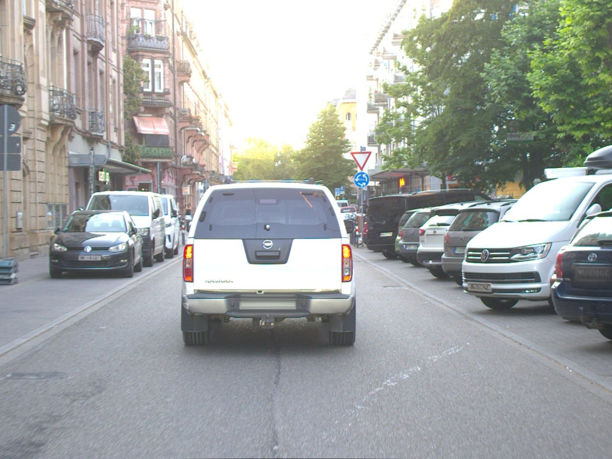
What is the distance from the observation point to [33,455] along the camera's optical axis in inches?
316

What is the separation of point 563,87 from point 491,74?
33.7ft

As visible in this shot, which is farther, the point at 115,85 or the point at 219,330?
the point at 115,85

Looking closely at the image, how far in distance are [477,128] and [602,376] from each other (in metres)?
35.6

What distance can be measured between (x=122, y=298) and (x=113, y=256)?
19.7 ft

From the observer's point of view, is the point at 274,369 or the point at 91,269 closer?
the point at 274,369

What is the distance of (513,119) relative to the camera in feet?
153

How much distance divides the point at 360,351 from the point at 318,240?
4.83 ft

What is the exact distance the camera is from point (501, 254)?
18548mm

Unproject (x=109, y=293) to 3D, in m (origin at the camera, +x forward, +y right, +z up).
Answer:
(22.28, -3.34, -1.09)

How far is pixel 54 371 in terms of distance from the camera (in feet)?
39.6

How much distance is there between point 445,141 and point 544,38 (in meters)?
6.21

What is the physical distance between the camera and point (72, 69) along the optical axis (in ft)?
145

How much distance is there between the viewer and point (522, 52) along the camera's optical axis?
47.2m

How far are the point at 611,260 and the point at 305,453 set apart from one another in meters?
5.91

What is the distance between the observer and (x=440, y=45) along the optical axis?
48.1 m

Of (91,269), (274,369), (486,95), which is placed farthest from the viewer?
(486,95)

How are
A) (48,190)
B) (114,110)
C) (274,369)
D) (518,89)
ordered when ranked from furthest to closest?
(114,110), (518,89), (48,190), (274,369)

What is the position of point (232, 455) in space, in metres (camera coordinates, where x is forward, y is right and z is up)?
(8.12, -0.46, -1.39)

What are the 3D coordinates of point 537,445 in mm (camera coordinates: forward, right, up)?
(8514, 1501, -1387)

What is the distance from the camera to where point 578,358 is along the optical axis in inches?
516

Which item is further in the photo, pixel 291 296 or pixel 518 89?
pixel 518 89

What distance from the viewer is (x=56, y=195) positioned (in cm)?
4004
